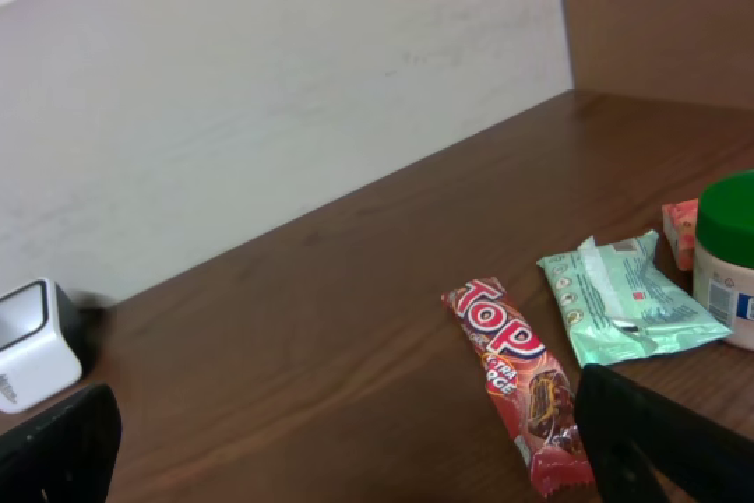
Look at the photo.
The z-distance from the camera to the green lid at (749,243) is 20.5 centimeters.
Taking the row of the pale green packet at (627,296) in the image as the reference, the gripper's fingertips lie below it.
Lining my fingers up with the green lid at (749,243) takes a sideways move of 18.8 centimeters to the right.
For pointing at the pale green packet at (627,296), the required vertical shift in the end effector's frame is down.
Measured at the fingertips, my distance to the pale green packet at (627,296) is 23.9 centimeters.
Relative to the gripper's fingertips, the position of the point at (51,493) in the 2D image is lower.
